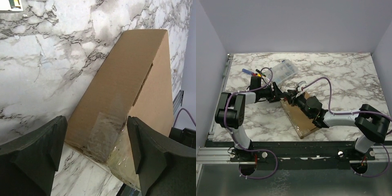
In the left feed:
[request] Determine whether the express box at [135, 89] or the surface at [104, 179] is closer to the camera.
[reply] The express box at [135, 89]
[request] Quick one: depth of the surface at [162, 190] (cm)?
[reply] 6.9 cm
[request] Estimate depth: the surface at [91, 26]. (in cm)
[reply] 18.1 cm
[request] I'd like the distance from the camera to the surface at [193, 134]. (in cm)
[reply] 52.4 cm
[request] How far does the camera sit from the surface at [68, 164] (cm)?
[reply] 19.5 cm
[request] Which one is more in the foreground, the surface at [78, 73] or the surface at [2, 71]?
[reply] The surface at [2, 71]
